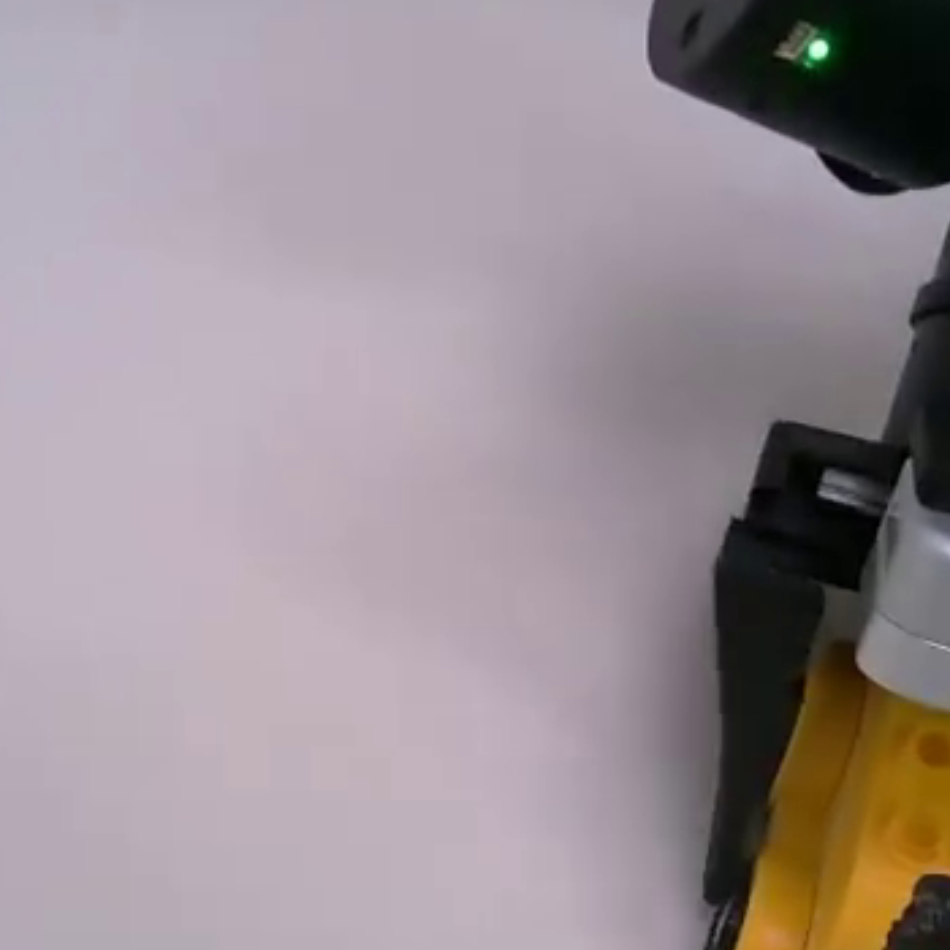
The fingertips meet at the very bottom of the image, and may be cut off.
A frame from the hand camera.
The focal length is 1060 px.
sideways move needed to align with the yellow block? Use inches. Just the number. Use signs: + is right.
+3.8
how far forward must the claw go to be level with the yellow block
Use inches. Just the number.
3.3
